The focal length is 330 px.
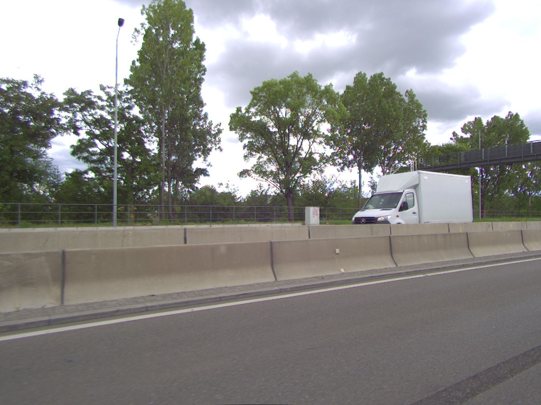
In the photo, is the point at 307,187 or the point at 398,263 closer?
the point at 398,263

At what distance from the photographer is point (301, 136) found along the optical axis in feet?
112

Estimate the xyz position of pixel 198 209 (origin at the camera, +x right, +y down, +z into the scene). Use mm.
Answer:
(-7296, 664, 33395)

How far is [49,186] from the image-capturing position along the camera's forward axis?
25360 millimetres

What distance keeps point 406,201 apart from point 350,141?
27.6 metres

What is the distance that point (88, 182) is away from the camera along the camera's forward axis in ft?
84.8

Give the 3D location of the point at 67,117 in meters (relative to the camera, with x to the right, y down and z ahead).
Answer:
(-15.05, -6.03, 24.24)

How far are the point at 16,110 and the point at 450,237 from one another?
25.7 m

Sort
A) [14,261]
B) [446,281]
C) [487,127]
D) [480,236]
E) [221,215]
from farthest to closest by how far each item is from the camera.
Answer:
[487,127] → [221,215] → [480,236] → [446,281] → [14,261]

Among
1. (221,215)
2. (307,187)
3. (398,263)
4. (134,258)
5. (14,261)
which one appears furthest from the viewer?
(307,187)

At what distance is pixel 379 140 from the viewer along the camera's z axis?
3861 cm

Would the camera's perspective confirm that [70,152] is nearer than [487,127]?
Yes

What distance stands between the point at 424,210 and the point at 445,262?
699 cm

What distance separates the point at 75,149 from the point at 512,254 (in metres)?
27.5

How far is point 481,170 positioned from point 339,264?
63280 mm

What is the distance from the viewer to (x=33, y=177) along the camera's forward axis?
21377mm

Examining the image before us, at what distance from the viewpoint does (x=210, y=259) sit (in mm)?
5832

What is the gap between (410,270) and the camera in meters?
7.74

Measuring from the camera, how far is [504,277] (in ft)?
23.9

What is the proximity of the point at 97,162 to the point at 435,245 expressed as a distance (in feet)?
93.1

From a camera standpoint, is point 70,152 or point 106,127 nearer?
point 106,127

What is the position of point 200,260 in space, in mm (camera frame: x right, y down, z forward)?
(-1214, 964, 5717)

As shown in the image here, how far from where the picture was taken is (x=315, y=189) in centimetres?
3875
